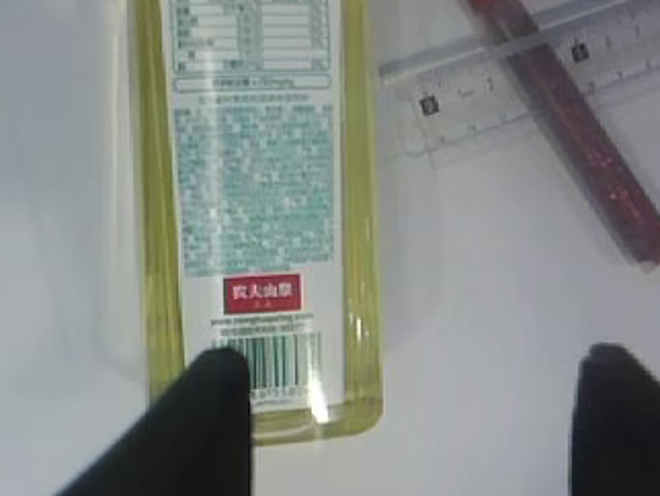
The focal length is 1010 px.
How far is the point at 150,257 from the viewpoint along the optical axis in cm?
25.3

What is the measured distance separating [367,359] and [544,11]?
5.09 inches

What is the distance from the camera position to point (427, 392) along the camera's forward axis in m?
0.316

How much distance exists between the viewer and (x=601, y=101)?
313 mm

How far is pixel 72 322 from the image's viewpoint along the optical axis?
11.92 inches

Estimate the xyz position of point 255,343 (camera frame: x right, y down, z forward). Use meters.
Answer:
(-0.018, 0.022, 0.246)

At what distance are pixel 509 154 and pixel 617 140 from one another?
0.119 ft

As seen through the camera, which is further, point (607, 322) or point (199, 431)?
point (607, 322)

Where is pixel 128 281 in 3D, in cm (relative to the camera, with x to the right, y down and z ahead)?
(-5.9, 1.0, 30.4)

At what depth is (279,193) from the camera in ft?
0.801

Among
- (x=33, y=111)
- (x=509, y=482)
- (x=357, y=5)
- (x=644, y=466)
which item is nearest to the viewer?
(x=644, y=466)

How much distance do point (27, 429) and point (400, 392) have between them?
0.109m

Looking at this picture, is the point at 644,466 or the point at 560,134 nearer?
the point at 644,466

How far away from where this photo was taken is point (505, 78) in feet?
0.991

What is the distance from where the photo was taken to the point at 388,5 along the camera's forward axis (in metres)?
0.306

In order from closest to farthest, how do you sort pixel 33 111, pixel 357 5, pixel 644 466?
pixel 644 466 < pixel 357 5 < pixel 33 111

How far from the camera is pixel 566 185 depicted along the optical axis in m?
0.317

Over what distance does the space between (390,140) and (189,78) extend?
0.087 meters

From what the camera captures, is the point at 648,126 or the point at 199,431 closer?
the point at 199,431

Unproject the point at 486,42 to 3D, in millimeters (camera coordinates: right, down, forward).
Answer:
(48, -64, 305)

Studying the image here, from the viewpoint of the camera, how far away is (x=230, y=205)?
0.243m

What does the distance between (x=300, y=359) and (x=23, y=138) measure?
112mm

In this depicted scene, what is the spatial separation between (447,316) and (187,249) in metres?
0.102
